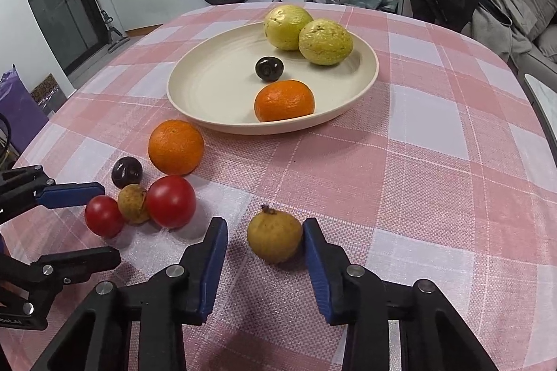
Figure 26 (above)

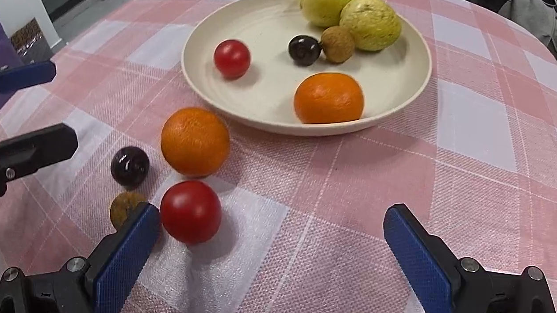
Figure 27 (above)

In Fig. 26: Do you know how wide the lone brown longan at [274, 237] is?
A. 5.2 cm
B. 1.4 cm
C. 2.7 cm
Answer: C
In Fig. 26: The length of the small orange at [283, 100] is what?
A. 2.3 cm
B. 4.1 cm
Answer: B
